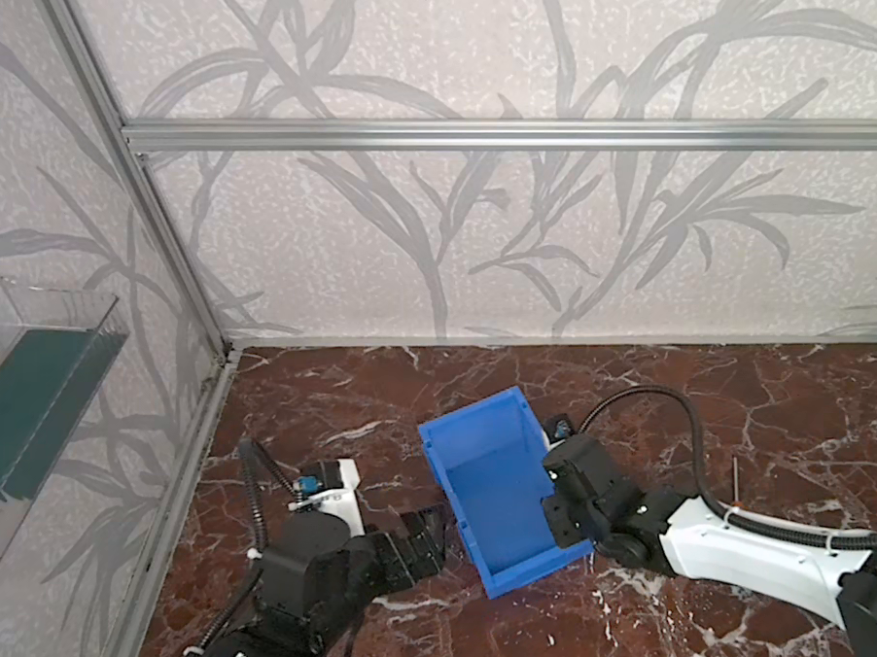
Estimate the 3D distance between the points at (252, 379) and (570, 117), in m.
0.660
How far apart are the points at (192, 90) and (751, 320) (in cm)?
92.8
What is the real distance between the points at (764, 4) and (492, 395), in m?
0.597
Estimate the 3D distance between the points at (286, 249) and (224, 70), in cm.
27.8
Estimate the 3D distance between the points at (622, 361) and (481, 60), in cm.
52.0
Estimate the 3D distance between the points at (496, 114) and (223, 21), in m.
0.349
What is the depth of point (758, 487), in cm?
105.8
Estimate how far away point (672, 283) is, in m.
1.192
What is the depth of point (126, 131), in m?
0.946
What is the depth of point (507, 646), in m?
0.902
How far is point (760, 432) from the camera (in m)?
1.122
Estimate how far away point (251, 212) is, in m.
1.075
